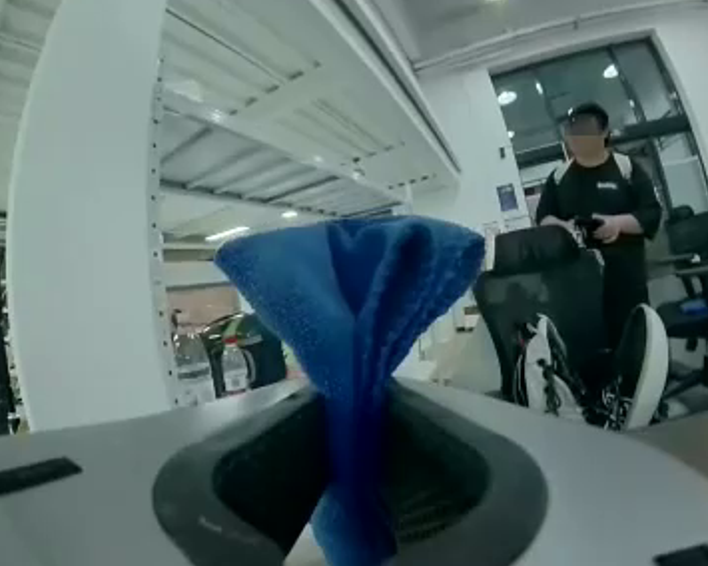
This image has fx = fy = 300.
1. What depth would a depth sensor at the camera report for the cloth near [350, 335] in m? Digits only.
0.1
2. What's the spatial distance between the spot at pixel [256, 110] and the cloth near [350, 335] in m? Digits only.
2.6
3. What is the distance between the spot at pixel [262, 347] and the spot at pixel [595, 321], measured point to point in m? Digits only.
1.2
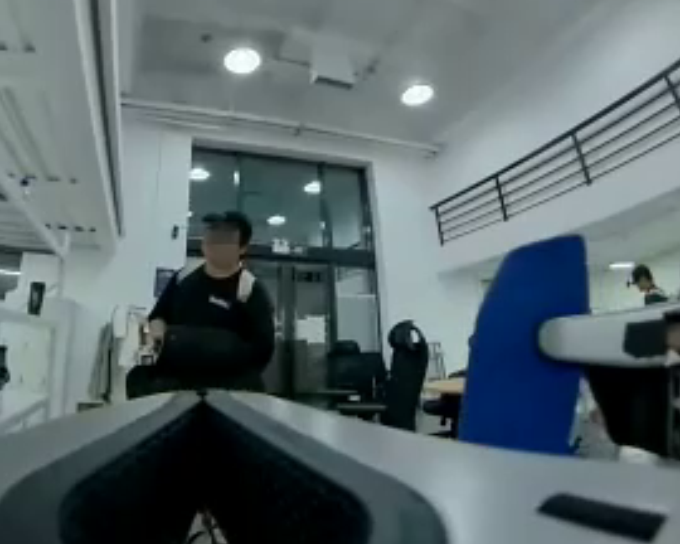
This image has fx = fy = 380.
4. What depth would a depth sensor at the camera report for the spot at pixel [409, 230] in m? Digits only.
7.4
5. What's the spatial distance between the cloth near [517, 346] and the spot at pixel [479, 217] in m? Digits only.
7.1
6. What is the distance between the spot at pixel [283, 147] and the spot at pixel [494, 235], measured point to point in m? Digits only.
3.9
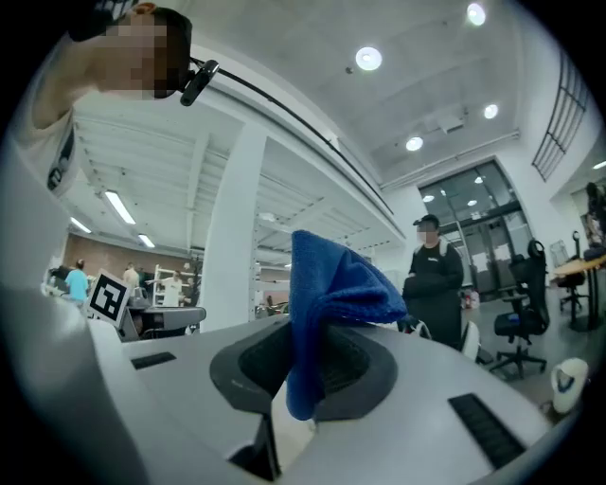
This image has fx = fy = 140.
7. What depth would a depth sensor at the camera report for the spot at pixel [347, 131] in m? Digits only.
4.0
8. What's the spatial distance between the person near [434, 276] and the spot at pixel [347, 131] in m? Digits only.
5.1
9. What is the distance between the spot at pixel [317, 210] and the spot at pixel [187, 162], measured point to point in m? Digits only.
2.1
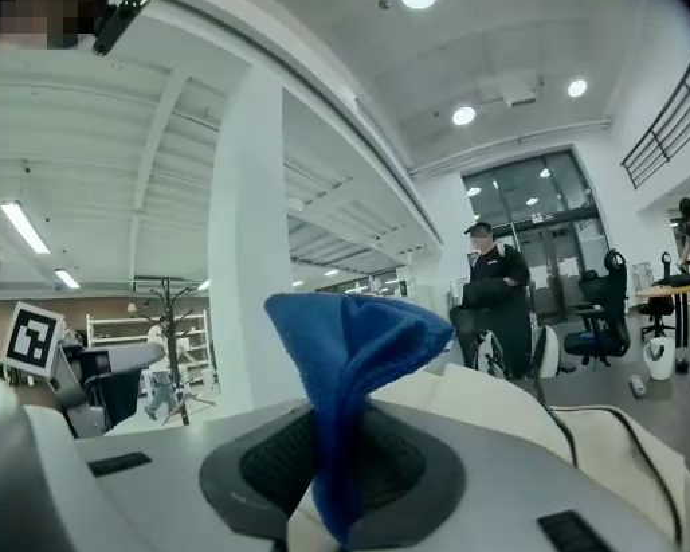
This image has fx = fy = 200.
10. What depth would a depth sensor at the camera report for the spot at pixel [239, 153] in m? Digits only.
0.6
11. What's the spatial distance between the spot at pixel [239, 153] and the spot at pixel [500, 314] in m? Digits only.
1.6
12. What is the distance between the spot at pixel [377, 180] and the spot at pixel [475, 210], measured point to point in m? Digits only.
4.6
